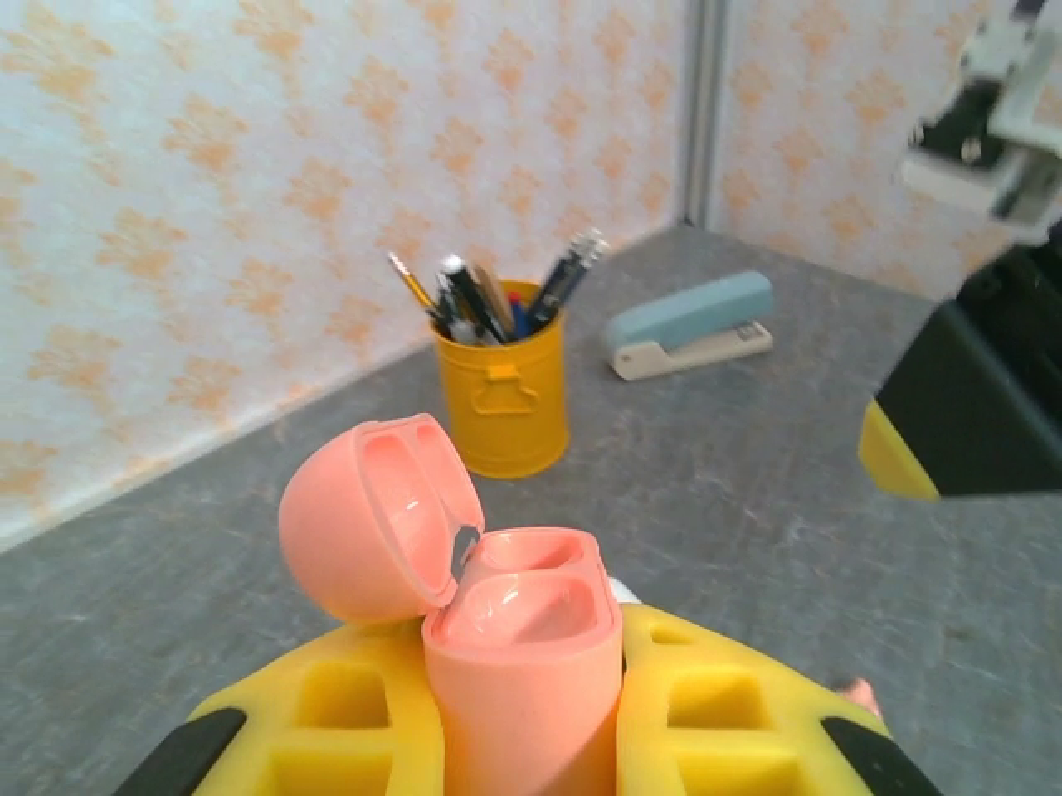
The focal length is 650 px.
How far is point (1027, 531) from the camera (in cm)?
40.6
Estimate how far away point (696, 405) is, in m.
0.53
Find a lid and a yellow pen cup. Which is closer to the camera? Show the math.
Lid: at (382, 513), depth ≈ 6.7 cm
Yellow pen cup: at (503, 390), depth ≈ 43.0 cm
Depths: 6.7 < 43.0
Answer: lid
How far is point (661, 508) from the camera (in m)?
0.45
